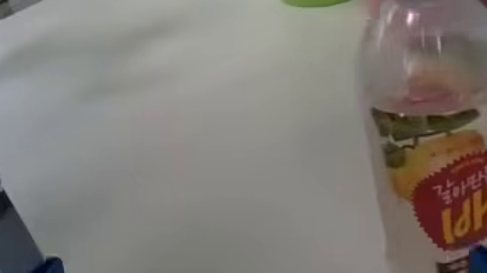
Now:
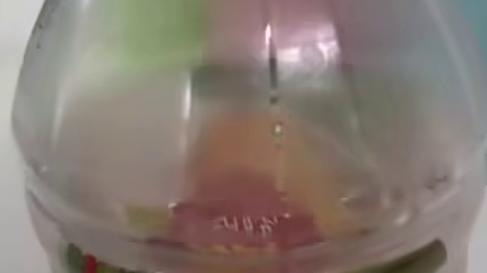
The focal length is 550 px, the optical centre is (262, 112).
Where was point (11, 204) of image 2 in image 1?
[251, 116]
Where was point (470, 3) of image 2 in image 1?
out of view
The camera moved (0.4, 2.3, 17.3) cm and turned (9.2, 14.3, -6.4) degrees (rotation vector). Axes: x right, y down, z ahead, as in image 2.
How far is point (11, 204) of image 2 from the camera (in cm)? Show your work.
Match in image 1: (251, 116)
Lens distortion: small
Without the rotation = (251, 116) rotated by (-9.2, -14.3, 6.4) degrees = (103, 198)
Disparity in x = 103 − 11 = 92 px
Pixels from centre = 103 − 262 = -159 px
Depth = (focal length × move right − pixels from centre × move ahead) ÷ disparity = (550 × 0.4 − (-159) × 17.3) ÷ 92 = (220 − (-2750.7)) ÷ 92 = 2970.7 ÷ 92 = 32.3 cm
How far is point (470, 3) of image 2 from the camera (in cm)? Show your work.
Match in image 1: out of view, so can't triangulate
Depth by eye ≈ 28.3 cm
